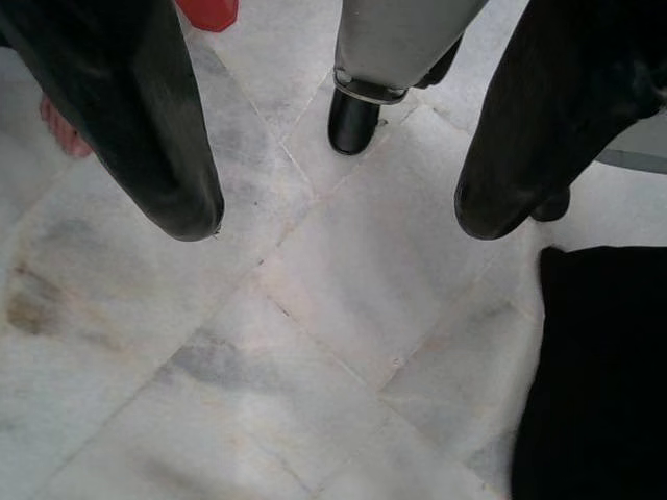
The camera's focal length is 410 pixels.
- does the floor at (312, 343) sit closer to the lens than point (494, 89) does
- No.
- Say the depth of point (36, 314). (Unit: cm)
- Approx. 64.2 centimeters.
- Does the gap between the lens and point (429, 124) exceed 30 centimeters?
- Yes.
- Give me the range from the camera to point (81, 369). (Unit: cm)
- Approx. 64.4 centimeters.
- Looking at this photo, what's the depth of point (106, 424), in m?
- Approx. 0.646 meters.
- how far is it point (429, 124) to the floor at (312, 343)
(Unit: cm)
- Approx. 37.3 centimeters.
